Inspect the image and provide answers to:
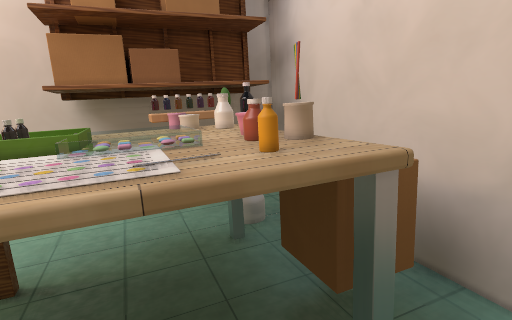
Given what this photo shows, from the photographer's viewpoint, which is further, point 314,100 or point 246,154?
point 314,100

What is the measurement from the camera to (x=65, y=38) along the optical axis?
184.6cm

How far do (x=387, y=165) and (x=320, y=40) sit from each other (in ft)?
5.37

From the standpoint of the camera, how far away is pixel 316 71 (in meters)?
2.19

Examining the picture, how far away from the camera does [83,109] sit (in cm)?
228.6

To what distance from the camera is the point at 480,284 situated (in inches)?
51.11

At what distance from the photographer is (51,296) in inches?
57.70

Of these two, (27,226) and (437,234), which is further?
(437,234)

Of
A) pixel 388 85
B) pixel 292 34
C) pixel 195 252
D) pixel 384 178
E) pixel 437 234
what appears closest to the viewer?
pixel 384 178

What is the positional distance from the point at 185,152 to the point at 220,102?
0.75 meters

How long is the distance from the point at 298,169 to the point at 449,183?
109.9 centimetres

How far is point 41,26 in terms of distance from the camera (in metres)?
2.11

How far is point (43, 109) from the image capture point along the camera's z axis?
2188 millimetres

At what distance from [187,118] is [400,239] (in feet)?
3.82

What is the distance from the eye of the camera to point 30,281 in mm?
1607

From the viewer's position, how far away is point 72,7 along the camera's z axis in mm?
1762

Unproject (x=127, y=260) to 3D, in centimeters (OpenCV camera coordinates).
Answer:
(-75.2, 58.8, 177.3)

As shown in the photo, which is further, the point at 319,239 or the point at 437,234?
the point at 437,234

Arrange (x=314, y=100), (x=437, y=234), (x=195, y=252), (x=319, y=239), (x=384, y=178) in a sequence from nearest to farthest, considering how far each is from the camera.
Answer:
1. (x=384, y=178)
2. (x=319, y=239)
3. (x=437, y=234)
4. (x=195, y=252)
5. (x=314, y=100)

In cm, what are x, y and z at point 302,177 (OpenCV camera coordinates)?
(9.4, 3.5, 61.4)

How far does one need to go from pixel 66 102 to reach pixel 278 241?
72.16 inches

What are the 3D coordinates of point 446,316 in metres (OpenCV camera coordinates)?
(0.750, 0.616, 1.193)

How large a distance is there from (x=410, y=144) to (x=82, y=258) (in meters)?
1.97
